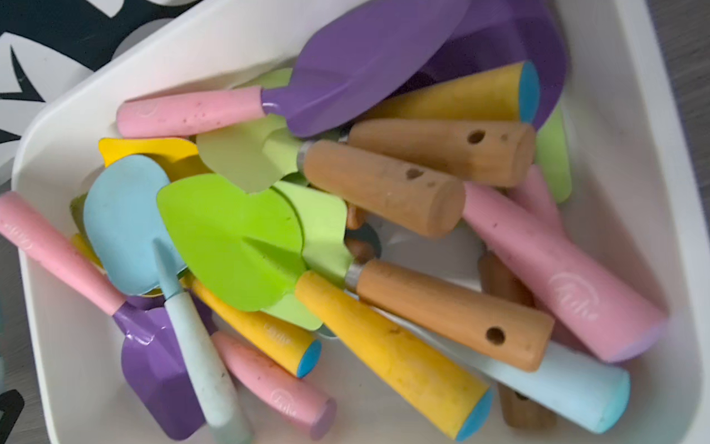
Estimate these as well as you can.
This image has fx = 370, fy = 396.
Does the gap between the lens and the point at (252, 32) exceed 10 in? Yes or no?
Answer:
No.
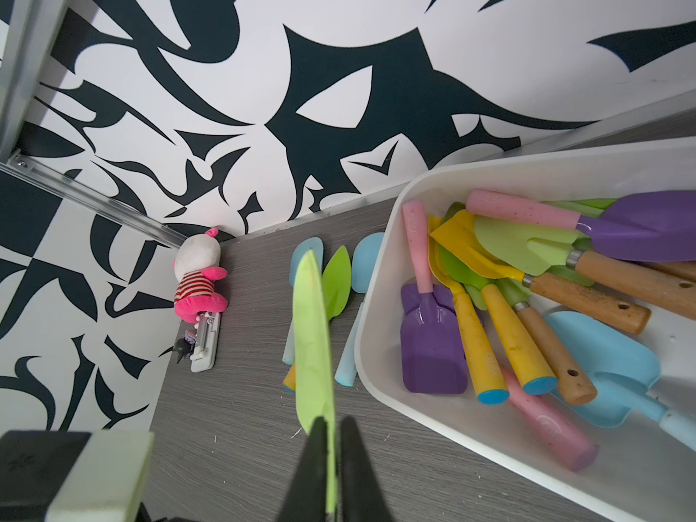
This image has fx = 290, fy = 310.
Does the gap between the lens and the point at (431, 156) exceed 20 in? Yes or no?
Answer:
No.
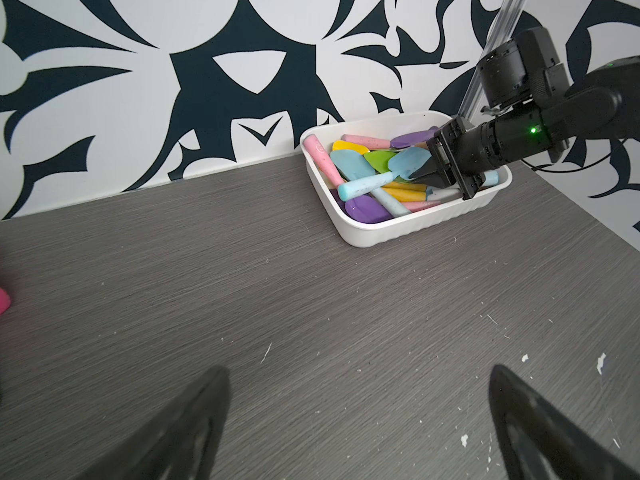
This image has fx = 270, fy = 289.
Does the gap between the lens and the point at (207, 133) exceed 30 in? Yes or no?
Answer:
No.
